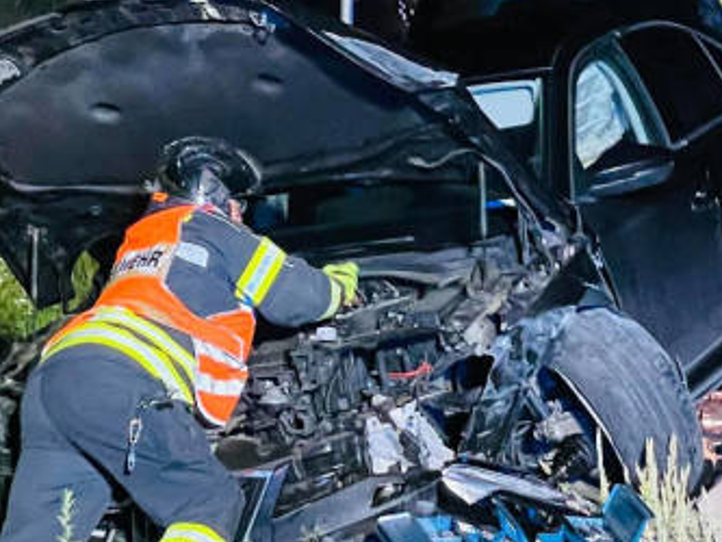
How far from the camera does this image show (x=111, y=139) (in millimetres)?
5310

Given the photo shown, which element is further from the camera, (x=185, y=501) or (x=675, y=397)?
(x=675, y=397)

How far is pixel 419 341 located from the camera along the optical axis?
551 cm

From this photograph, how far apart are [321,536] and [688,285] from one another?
1997 millimetres

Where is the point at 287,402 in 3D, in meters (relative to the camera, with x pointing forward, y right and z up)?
(5.31, -0.22, -0.40)

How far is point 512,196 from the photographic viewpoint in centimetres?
546

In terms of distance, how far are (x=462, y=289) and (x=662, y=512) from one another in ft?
3.08

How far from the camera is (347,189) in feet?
21.1

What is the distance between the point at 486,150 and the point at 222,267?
37.1 inches

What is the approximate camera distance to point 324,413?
17.4 ft

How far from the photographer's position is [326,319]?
536cm

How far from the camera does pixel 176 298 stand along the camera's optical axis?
475 cm

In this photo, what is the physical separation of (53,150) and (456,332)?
4.45ft

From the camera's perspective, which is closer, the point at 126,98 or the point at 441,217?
the point at 126,98

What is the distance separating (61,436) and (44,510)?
7.9 inches

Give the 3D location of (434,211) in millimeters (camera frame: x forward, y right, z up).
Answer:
(6120, 258, 209)

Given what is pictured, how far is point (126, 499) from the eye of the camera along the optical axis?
16.2 feet

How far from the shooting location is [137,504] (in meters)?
4.72

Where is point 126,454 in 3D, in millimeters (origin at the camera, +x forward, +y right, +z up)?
(4617, -622, -486)

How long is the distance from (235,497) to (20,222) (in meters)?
1.37

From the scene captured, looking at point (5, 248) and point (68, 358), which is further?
point (5, 248)
